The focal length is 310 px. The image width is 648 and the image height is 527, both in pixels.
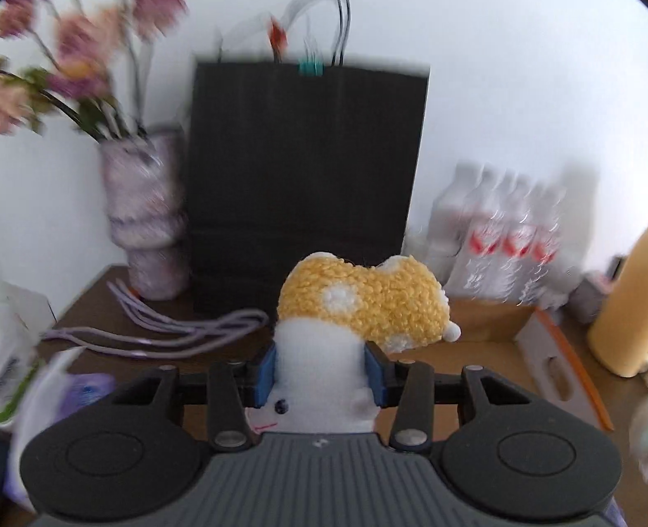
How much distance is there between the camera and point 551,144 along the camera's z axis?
0.387 meters

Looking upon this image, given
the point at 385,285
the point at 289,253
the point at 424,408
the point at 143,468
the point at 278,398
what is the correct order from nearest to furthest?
the point at 143,468 < the point at 424,408 < the point at 278,398 < the point at 385,285 < the point at 289,253

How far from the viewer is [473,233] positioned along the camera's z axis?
403 millimetres

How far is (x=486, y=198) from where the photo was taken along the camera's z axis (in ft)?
1.313

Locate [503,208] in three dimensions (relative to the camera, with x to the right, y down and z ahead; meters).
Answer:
(0.267, -0.084, 0.400)

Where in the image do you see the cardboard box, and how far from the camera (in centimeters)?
(484, 322), 37.6 centimeters

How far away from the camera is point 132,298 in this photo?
0.392 metres

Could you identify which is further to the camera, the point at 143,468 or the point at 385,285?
the point at 385,285

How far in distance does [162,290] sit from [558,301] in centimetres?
67.5

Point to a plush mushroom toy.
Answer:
(360, 304)

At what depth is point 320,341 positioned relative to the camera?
0.433 ft

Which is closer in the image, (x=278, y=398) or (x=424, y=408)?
(x=424, y=408)

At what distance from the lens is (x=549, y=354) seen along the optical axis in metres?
0.298

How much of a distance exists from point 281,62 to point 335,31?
0.446ft

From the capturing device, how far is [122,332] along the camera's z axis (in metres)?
0.353

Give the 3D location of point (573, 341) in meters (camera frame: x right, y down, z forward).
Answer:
(0.448, 0.135, 0.406)

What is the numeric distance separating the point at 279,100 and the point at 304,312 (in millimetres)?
240

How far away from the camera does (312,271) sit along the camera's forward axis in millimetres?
160

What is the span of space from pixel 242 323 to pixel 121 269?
0.957 feet
